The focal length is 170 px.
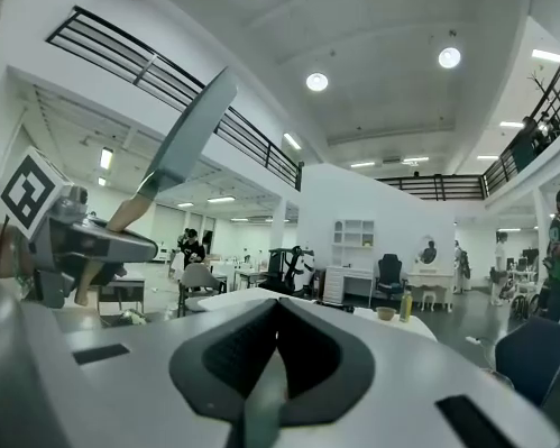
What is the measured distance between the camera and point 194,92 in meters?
2.42

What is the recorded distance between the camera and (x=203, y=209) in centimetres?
579.4

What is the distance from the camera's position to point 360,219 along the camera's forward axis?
12.259 feet

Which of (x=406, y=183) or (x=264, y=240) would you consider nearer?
(x=406, y=183)

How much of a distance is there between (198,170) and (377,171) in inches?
308.74

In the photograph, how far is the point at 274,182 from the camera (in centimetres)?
390.5

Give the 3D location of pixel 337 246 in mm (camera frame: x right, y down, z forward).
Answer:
(1351, 538, 3870)

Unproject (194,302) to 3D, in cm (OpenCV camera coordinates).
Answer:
(-87.2, 81.0, 155.7)

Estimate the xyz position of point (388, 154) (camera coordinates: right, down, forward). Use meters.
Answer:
(4.968, -3.143, 6.553)

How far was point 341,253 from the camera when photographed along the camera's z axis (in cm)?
379.4

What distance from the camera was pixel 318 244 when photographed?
412.9 cm

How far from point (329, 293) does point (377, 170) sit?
6.87 meters

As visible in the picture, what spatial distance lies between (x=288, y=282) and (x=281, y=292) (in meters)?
0.21

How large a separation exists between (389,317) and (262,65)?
5452 mm

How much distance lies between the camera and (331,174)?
4.32 metres

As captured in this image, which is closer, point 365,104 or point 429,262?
point 429,262

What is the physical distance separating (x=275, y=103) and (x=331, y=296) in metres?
5.07

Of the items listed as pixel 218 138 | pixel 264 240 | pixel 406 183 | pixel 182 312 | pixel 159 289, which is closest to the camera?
pixel 182 312

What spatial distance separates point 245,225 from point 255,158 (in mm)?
3596

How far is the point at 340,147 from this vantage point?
6867 millimetres

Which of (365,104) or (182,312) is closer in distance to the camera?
(182,312)

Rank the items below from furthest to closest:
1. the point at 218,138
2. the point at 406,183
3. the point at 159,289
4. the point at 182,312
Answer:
the point at 406,183 > the point at 159,289 > the point at 218,138 > the point at 182,312

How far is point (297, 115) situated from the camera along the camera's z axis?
15.608ft
